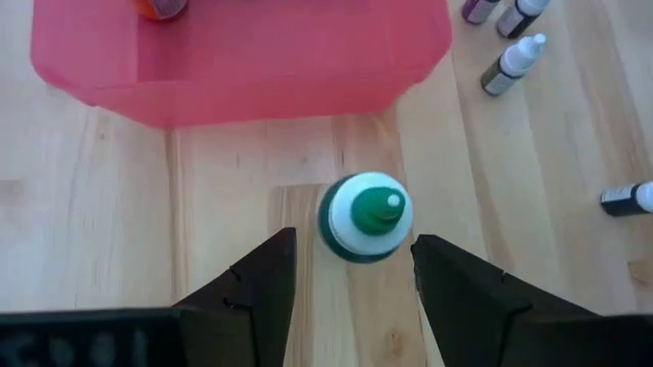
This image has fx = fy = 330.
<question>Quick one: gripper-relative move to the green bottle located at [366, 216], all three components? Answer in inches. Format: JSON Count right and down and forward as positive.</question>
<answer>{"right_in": 0.1, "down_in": -0.4, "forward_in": 0.0}</answer>
